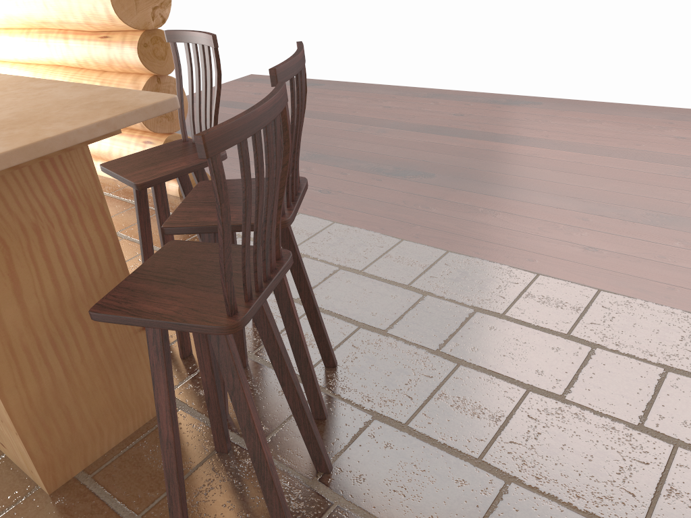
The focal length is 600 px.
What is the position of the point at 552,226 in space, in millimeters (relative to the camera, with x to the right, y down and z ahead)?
(1191, -185, 3447)

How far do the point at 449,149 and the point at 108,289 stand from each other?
3267 millimetres

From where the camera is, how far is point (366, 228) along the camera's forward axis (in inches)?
144

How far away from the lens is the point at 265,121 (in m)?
1.31

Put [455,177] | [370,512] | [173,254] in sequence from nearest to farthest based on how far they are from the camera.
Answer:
[173,254], [370,512], [455,177]

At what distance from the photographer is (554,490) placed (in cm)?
191

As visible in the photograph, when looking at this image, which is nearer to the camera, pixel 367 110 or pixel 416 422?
pixel 416 422

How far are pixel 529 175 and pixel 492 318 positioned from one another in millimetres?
1737

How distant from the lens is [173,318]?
56.9 inches

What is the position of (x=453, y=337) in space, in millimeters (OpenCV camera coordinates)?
(479, 348, 2648)

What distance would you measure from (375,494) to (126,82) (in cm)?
334

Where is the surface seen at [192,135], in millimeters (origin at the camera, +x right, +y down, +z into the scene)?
(-682, -549, 2669)

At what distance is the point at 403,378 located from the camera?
2451 mm

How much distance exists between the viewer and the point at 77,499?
208 centimetres

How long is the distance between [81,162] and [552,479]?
1833 millimetres

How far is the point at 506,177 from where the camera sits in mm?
4136

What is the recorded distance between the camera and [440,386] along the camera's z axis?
2387 mm

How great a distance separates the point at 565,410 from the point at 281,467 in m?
1.06

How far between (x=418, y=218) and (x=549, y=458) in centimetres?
195

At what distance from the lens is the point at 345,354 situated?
262 centimetres

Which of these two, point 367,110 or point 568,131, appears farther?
point 367,110

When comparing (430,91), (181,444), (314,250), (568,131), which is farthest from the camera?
(430,91)
